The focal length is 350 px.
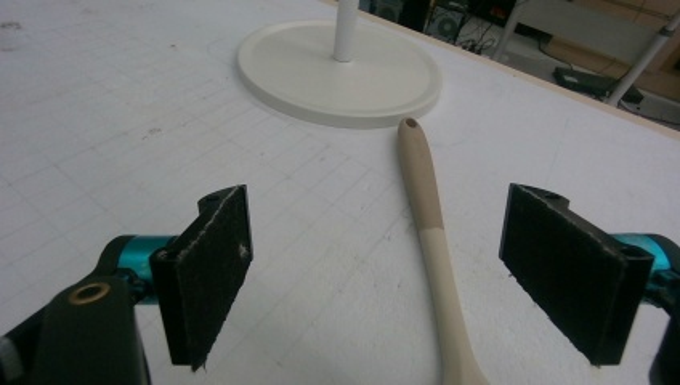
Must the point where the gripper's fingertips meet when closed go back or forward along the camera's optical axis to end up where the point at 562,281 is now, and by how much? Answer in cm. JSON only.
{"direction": "back", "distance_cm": 3.4}

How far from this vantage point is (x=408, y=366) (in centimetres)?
16.3

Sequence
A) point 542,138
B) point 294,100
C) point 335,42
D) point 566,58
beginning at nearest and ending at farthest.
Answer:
1. point 294,100
2. point 542,138
3. point 335,42
4. point 566,58

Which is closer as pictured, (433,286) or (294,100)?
(433,286)

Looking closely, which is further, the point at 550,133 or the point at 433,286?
the point at 550,133

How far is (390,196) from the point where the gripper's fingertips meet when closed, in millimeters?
131

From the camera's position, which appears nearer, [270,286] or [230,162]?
[270,286]

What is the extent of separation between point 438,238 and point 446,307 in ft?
0.14

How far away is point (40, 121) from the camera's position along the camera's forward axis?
9.90 inches

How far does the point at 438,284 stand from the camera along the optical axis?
18.9 centimetres

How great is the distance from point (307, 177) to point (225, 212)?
0.16 meters

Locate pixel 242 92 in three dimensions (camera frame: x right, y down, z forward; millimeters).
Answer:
(-86, -89, 310)

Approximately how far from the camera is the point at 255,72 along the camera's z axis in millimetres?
314

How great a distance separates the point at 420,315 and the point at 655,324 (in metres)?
0.14

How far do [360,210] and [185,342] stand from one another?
0.552 feet

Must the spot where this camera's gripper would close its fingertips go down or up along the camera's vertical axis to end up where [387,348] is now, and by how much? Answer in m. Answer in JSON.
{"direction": "down", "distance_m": 0.069}

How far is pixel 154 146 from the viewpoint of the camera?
0.25 metres

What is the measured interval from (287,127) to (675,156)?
0.36 m

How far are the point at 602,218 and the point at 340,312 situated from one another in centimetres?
20.8

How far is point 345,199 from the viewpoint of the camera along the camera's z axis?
0.765 feet

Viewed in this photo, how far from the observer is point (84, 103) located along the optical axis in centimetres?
27.2

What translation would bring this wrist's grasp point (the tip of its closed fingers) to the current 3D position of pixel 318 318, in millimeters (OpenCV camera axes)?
(-19, 57, 62)

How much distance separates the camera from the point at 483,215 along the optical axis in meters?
0.24

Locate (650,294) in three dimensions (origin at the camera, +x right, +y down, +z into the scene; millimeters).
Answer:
(62, 20, 69)

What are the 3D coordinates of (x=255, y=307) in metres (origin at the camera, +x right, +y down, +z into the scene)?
(-0.042, 0.058, 0.174)

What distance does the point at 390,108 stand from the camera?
0.30m

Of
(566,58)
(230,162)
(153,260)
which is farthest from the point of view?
(566,58)
